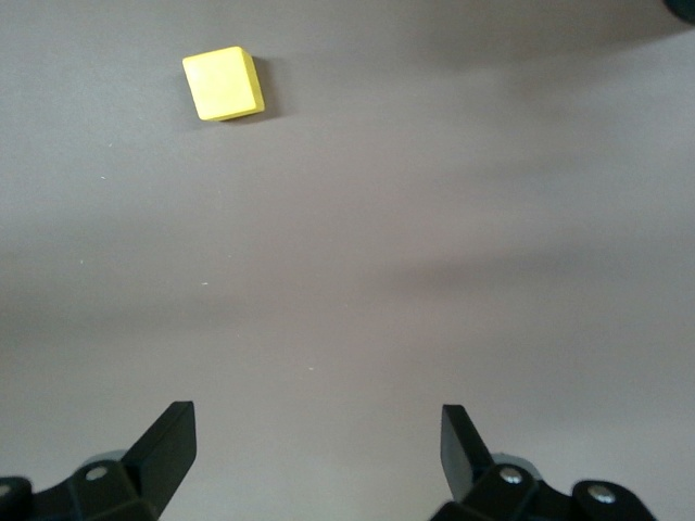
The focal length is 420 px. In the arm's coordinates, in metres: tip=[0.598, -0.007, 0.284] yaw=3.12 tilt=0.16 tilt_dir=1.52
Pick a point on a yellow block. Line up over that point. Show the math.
Yellow block: pixel (223, 78)
Where the gripper would land: (337, 245)
Error right in the image ≈ -0.087 m
Error up in the image ≈ 0.153 m
Image right, in the arm's axes = (cos(yaw), sin(yaw)) = (cos(3.12), sin(3.12)) = (-1.000, 0.022)
Image up, in the arm's axes = (-sin(yaw), cos(yaw)) = (-0.022, -1.000)
Move = error right × image right + error up × image up = -0.087 × (-1.000, 0.022) + 0.153 × (-0.022, -1.000) = (0.084, -0.155) m
Target = tip + move = (0.598, -0.007) + (0.084, -0.155) = (0.682, -0.162) m
Length of the move = √(0.084² + (-0.155)²) = 0.176 m
Lined up before the move (within 0.02 m)? 0.176 ≥ 0.02, so no
